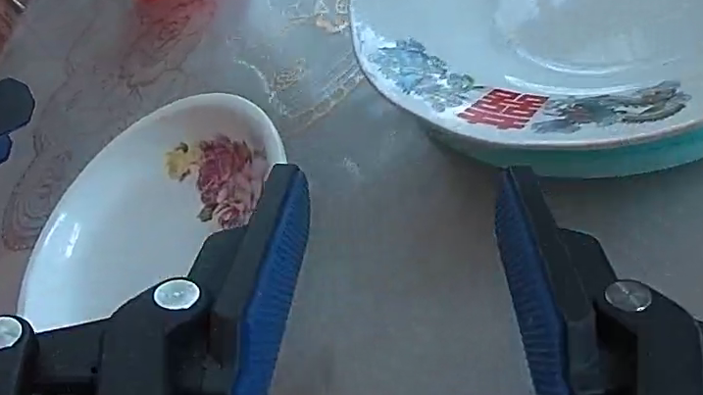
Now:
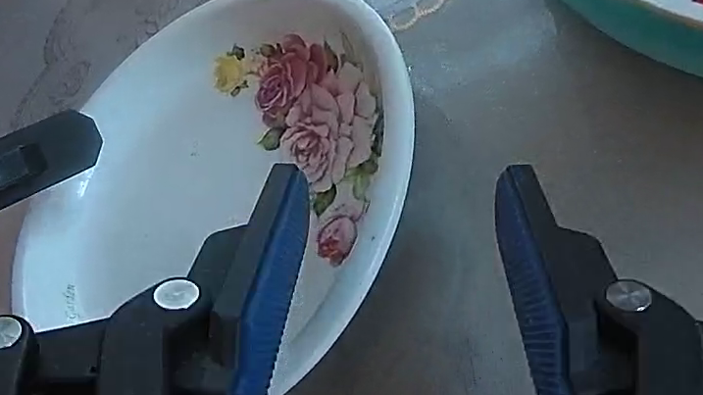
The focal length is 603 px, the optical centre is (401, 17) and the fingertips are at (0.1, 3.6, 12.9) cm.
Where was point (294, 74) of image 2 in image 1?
[223, 164]
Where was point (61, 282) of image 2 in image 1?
[54, 312]
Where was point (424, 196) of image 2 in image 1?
[331, 272]
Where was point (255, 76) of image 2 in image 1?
[196, 166]
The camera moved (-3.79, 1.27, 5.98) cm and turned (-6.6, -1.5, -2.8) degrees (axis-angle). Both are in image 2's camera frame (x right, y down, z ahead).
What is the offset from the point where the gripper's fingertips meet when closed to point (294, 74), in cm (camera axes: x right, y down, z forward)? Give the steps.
In image 1: (223, 164)
Lens distortion: too large to triangulate
Depth by eye ~ 19.9 cm
Right of the camera = (x - centre x) * depth / focal length = (294 - 401) * 19.9 / 603 = -3.5 cm
Down from the camera = (y - centre y) * depth / focal length = (74 - 17) * 19.9 / 603 = 1.9 cm
Offset = (right, down, depth) - fingertips = (-3.5, 1.9, 19.9) - (0.1, 3.6, 12.9) = (-3.6, -1.7, 7.0) cm
Between the fingers? no
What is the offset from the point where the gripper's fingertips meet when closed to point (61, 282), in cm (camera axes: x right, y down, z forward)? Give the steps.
In image 1: (54, 312)
Lens distortion: too large to triangulate
Depth by eye ~ 16.6 cm
Right of the camera ~ -11.5 cm
Down from the camera ~ 9.0 cm
Offset = (right, down, depth) - fingertips = (-11.5, 9.0, 16.6) - (0.1, 3.6, 12.9) = (-11.6, 5.4, 3.7) cm
Between the fingers? no
